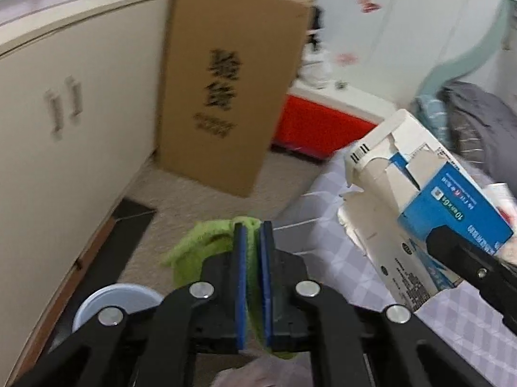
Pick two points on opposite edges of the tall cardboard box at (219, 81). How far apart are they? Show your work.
Real size ~ 43.6 cm
Edges: (164, 68), (285, 97)
Size in the image = sqrt((285 - 164)**2 + (97 - 68)**2) = 124 px
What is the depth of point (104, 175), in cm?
84.2
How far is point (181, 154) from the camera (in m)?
1.186
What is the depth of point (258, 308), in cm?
9.3
